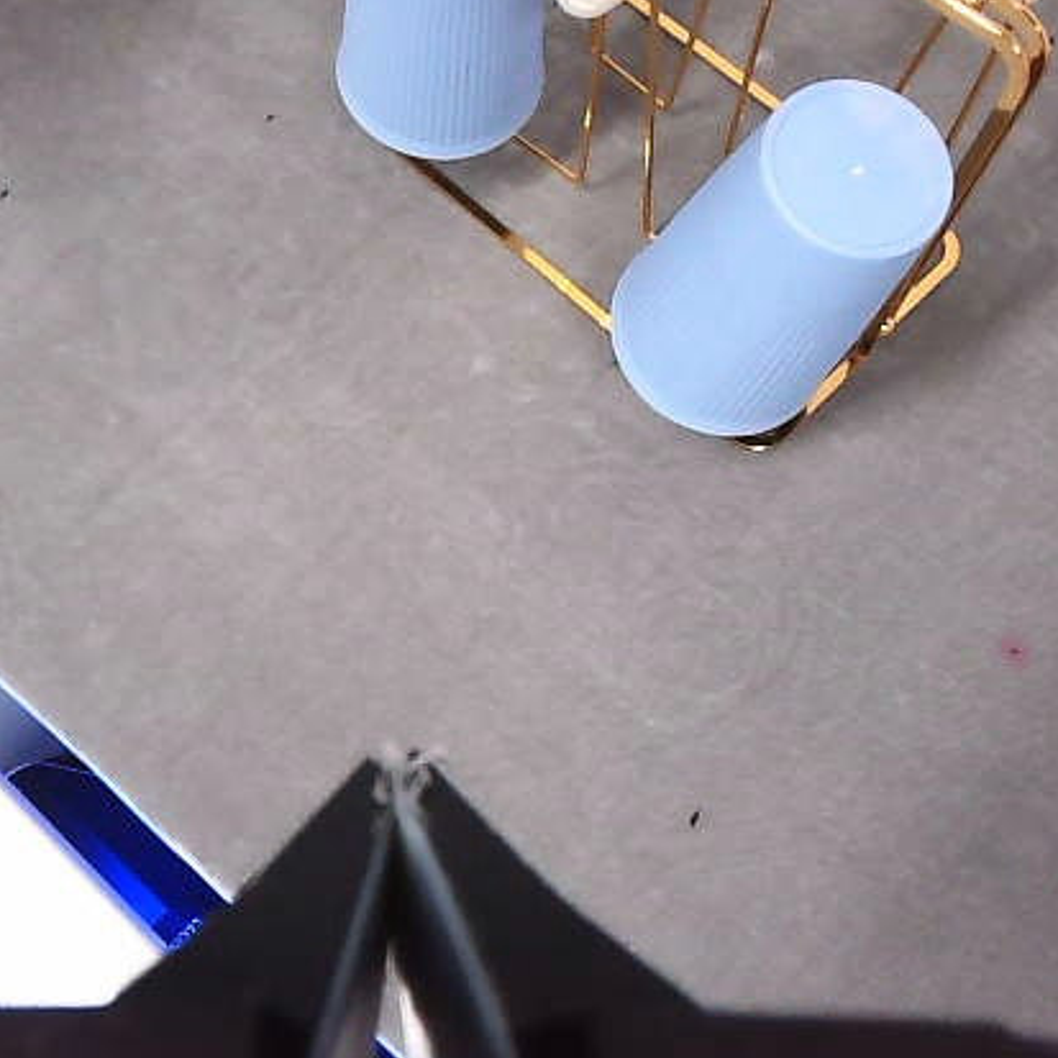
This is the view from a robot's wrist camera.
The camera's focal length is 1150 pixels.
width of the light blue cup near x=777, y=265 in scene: 2.6 inches
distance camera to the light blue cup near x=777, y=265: 13.0 inches
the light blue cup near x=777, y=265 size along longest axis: 5.0 inches
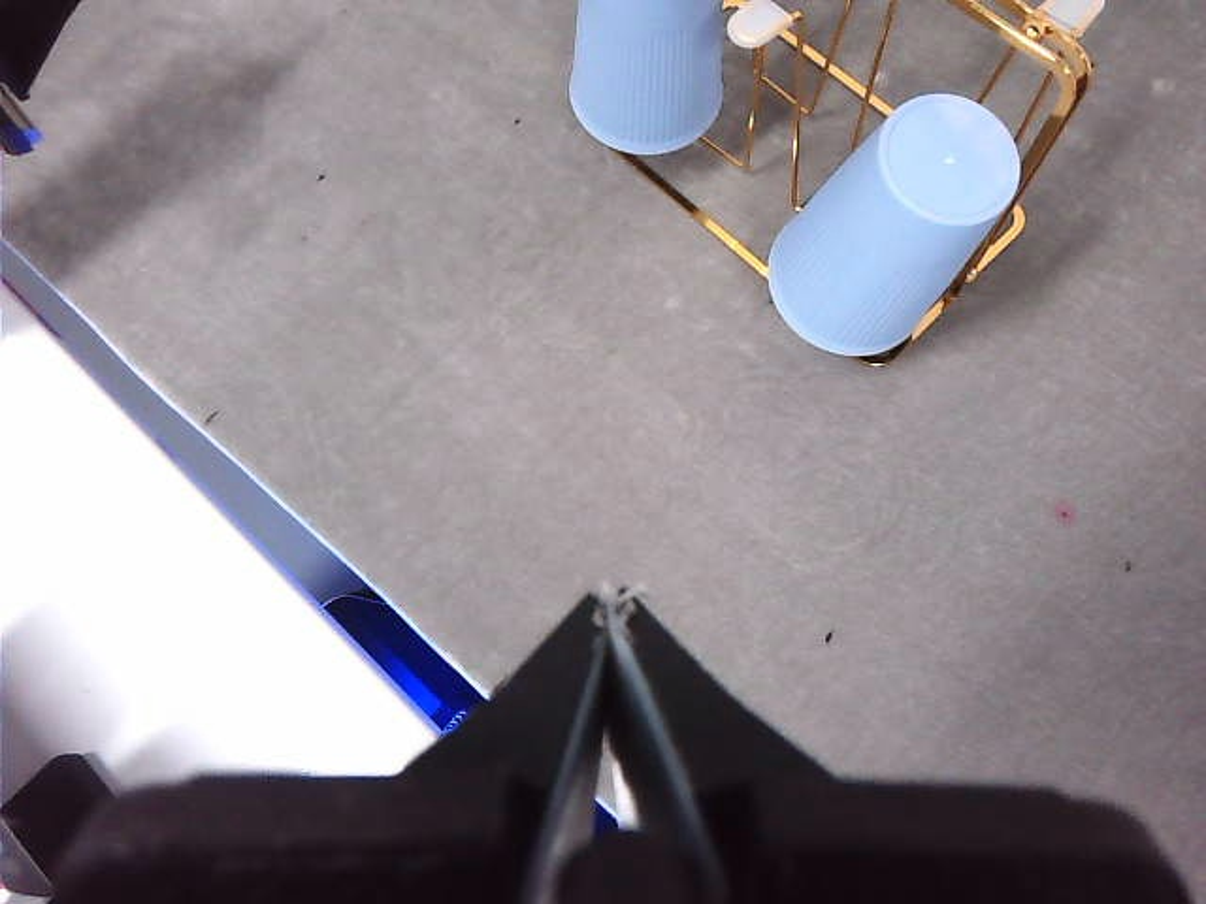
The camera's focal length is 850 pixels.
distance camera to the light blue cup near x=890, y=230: 13.0 inches
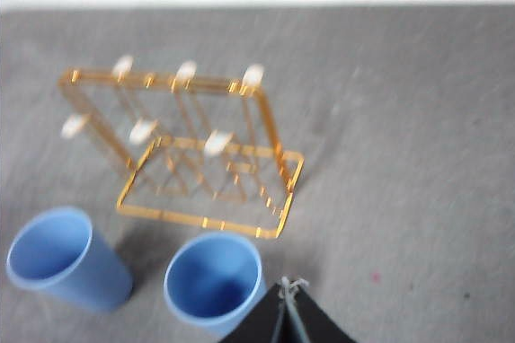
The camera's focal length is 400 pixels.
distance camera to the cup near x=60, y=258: 17.2 inches
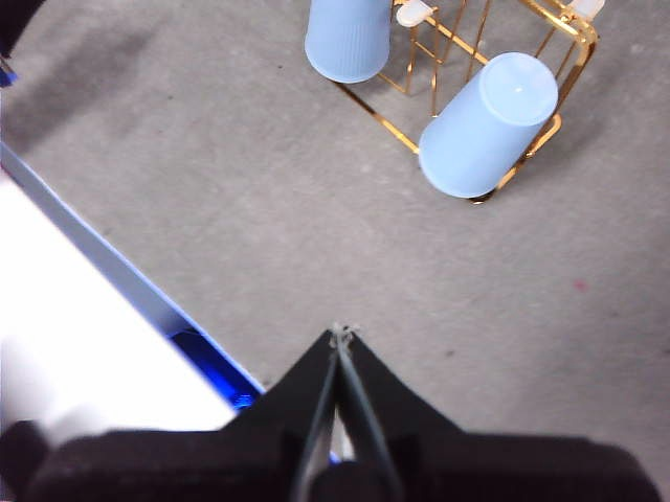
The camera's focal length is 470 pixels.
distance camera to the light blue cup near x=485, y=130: 13.1 inches
